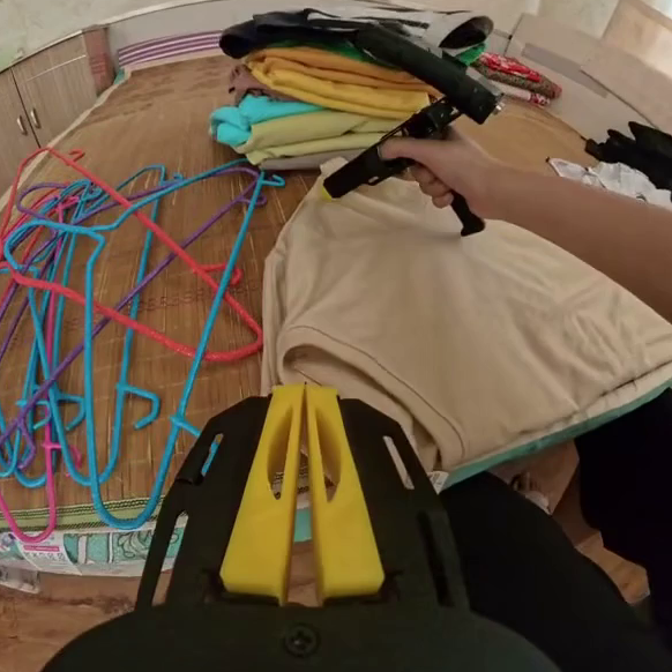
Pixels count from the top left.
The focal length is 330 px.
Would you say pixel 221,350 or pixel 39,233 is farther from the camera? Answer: Out of pixel 221,350 and pixel 39,233, the one further from the camera is pixel 39,233.
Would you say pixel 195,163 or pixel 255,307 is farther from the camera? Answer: Out of pixel 195,163 and pixel 255,307, the one further from the camera is pixel 195,163.
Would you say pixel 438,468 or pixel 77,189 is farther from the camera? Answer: Out of pixel 438,468 and pixel 77,189, the one further from the camera is pixel 77,189.
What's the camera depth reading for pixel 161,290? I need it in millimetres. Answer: The estimated depth of pixel 161,290 from the camera is 280 millimeters.
